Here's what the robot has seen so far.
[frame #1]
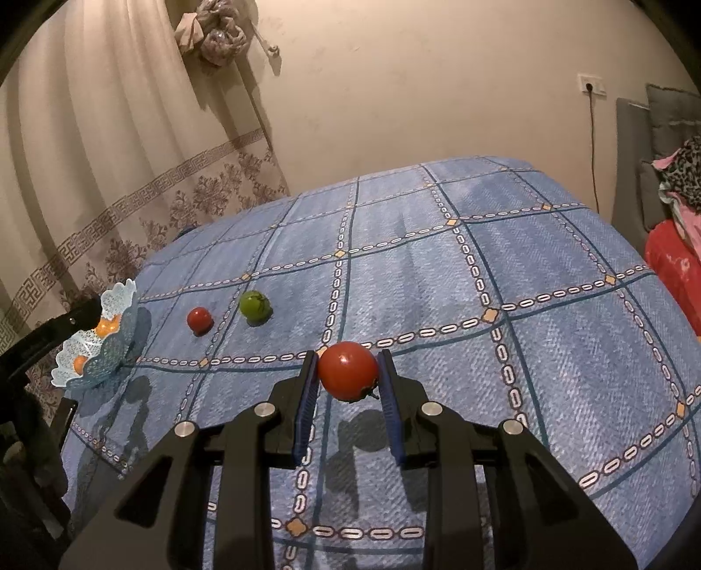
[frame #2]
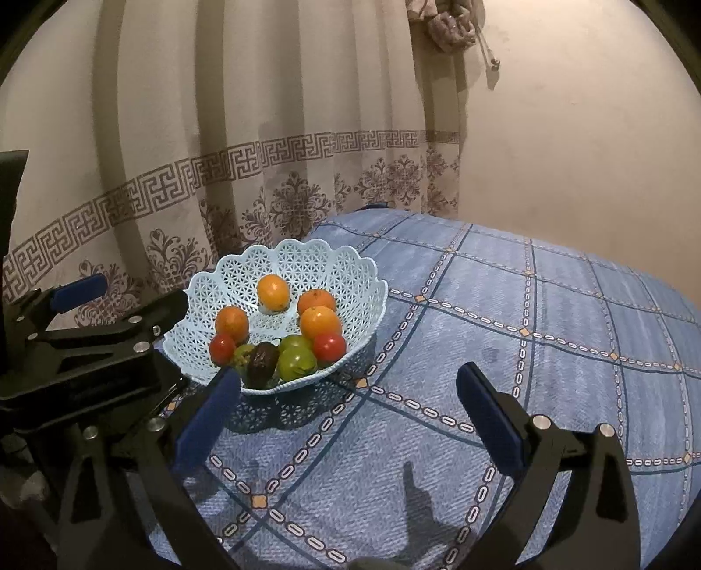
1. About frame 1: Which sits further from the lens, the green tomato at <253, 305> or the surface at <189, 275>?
surface at <189, 275>
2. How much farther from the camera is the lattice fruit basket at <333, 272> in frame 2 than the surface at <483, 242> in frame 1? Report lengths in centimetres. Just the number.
8.1
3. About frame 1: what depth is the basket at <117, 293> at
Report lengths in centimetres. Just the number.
33.2
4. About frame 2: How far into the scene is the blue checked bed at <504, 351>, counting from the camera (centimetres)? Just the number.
22.7
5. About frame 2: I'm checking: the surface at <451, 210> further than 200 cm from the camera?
no
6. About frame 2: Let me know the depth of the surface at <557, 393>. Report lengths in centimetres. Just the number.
17.6
